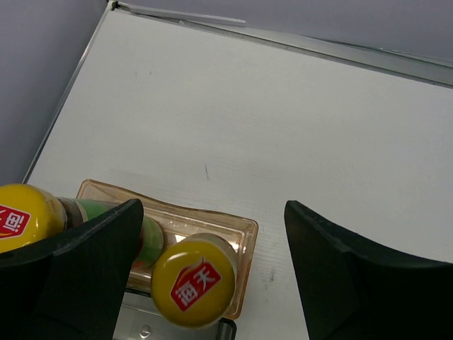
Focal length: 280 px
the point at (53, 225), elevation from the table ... 18.7 cm.
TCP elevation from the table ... 15.4 cm.
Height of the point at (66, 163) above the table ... 0.0 cm.
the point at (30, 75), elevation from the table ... 2.6 cm.
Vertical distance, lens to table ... 30.2 cm.
